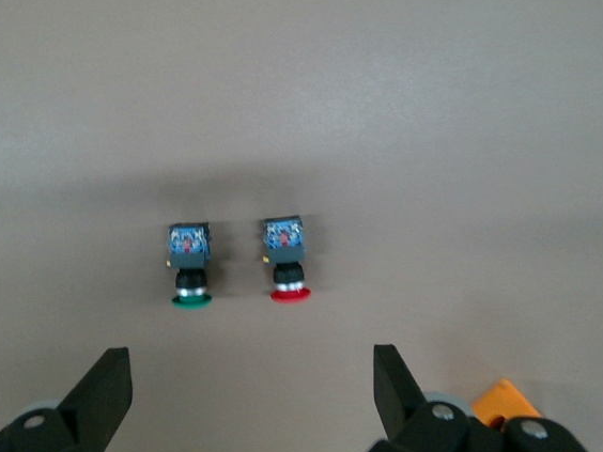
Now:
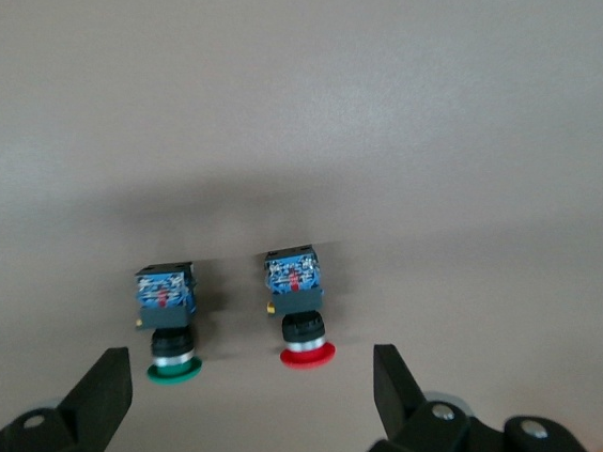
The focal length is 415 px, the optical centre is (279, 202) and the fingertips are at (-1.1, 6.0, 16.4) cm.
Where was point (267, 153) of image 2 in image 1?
[270, 145]
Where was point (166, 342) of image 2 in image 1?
[187, 278]
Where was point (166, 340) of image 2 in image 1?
[187, 277]
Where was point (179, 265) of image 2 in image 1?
[200, 223]
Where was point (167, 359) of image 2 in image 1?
[187, 290]
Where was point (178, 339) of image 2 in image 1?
[196, 277]
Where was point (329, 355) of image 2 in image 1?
[306, 296]
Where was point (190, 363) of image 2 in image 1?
[203, 297]
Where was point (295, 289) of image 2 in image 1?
[284, 245]
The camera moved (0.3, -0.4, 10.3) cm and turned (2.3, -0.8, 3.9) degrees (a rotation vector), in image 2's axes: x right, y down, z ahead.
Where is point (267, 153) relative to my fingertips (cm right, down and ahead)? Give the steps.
Same point in image 1: (270, 145)
Lens distortion: small
With the camera's turn undone = (270, 145) rotated by (-2.3, 0.8, -3.9) degrees = (273, 162)
Shift in y = 162 - 153 = 9 px, too small to triangulate
Depth by eye ≈ 28.9 cm
Right of the camera = (x - centre x) * depth / focal length = (267 - 279) * 28.9 / 415 = -0.8 cm
Down from the camera = (y - centre y) * depth / focal length = (153 - 202) * 28.9 / 415 = -3.4 cm
From the fingertips = (right, down, depth) - fingertips = (-0.8, -3.4, 28.9) - (-1.1, 6.0, 16.4) = (0.3, -9.4, 12.5) cm
Would the fingertips close on that exact spot? no
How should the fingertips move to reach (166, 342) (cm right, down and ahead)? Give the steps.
Same point in image 1: (187, 278)
Lens distortion: small
With the camera's turn undone = (187, 278) rotated by (-2.3, 0.8, -3.9) degrees = (198, 301)
Shift in y = 301 - 342 = -41 px
Pixels from centre = 301 - 202 = 99 px
Depth = (focal length * move down - pixels from centre * move ahead) / shift = (415 * (-0.4) - 99 * 10.3) / (-41) = (-166 - 1019.7) / (-41) = -1185.7 / (-41) = 28.9 cm
Right of the camera = (x - centre x) * depth / focal length = (166 - 279) * 28.9 / 415 = -7.9 cm
Down from the camera = (y - centre y) * depth / focal length = (342 - 202) * 28.9 / 415 = 9.7 cm
From the fingertips = (right, down, depth) - fingertips = (-7.9, 9.7, 28.9) - (-1.1, 6.0, 16.4) = (-6.8, 3.7, 12.5) cm
Would the fingertips close on that exact spot? no
